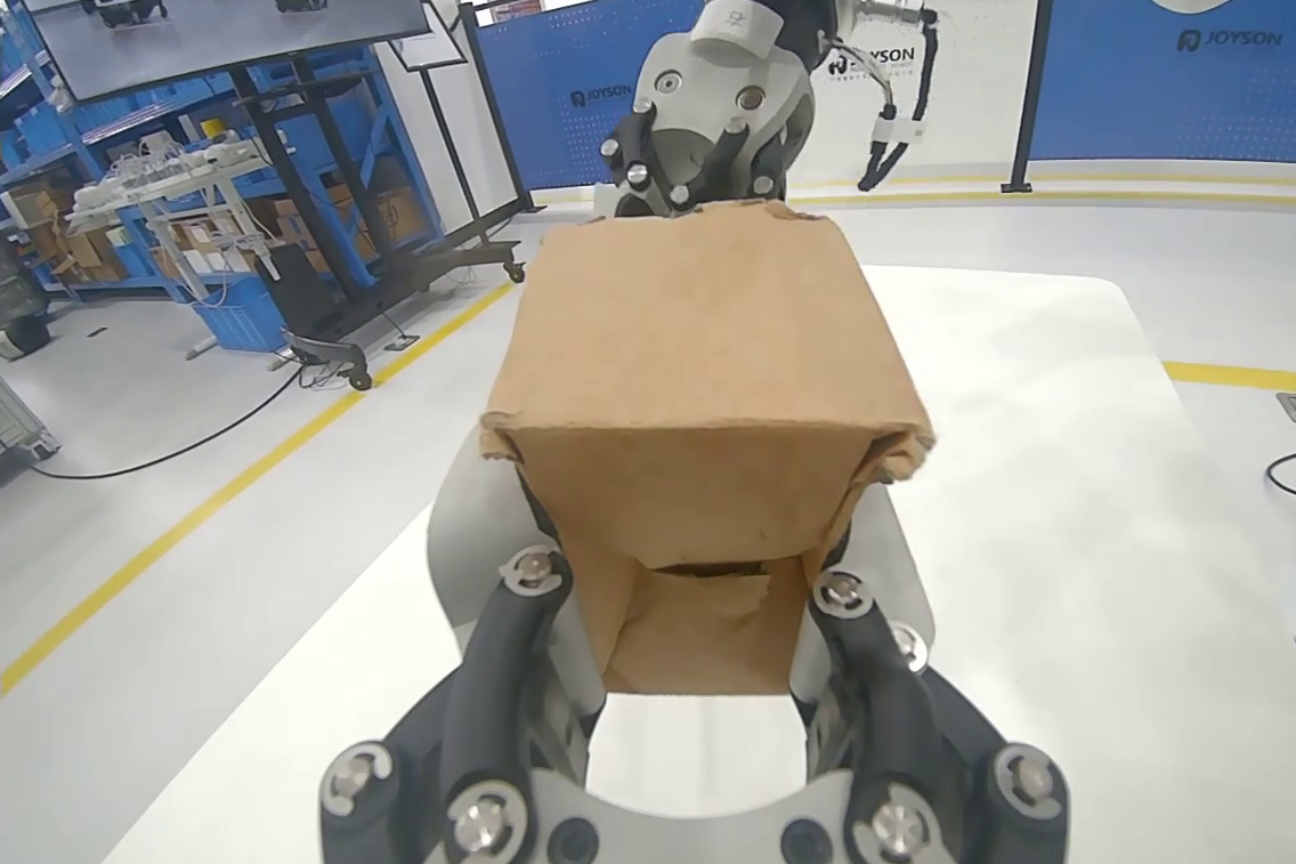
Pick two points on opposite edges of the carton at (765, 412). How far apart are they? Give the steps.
Physical size ≈ 6.4 cm
Endpoints: (553, 519), (897, 347)
Size in the image = sqrt((897 - 553)^2 + (519 - 347)^2) = 385 px
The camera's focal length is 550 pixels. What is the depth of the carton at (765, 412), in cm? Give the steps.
Distance = focal length * physical size / size in the image = 550 * 6.4 / 385 = 9.1 cm
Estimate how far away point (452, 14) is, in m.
2.861
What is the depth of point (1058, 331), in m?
0.564
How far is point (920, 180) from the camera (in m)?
2.799
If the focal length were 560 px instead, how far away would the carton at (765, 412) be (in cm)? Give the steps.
Distance = focal length * physical size / size in the image = 560 * 6.4 / 385 = 9.3 cm
